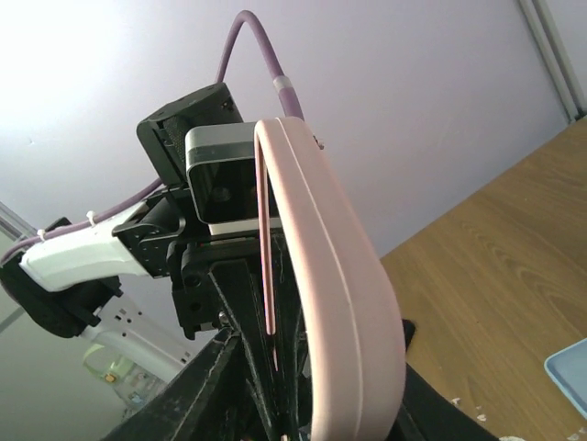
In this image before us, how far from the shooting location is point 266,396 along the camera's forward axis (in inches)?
4.80

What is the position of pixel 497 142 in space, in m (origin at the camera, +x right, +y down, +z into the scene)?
(0.414, -0.161, 0.727)

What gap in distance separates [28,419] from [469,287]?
1.169m

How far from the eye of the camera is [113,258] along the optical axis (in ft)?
1.119

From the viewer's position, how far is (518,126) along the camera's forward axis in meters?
0.716

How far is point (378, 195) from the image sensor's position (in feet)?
2.480

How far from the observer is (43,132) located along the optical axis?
2.165ft

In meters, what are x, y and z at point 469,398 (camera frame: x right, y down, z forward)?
(0.208, 0.210, 0.423)

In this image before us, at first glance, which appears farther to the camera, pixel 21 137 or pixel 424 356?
pixel 21 137

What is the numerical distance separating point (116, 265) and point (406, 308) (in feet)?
1.476

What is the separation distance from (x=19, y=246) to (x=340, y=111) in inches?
21.47

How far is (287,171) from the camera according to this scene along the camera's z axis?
0.071 metres

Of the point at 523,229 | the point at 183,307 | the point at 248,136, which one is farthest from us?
the point at 523,229

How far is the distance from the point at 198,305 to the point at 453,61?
0.669m

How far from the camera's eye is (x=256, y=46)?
0.626 m

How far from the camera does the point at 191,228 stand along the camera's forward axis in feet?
0.910

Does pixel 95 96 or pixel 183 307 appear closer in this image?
pixel 183 307

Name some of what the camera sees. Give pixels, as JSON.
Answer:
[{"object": "thin pink lip", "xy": [267, 248]}]
